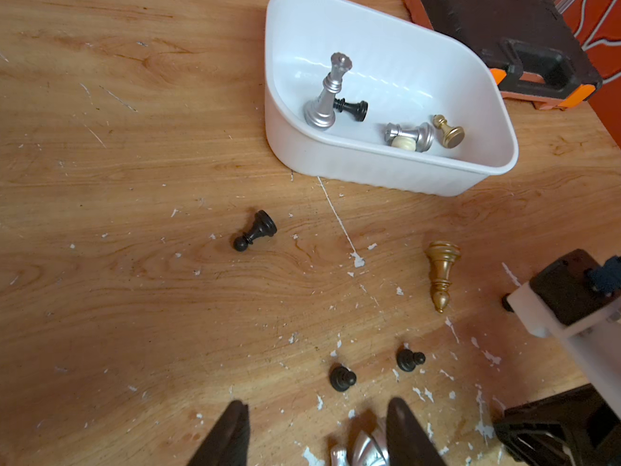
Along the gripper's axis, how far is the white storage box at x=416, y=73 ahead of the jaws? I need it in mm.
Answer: approximately 340 mm
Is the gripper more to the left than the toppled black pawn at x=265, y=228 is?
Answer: no
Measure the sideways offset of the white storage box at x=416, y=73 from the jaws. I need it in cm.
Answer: 11.5 cm to the right
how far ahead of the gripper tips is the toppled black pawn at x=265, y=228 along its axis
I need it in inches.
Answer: approximately 6.0 in
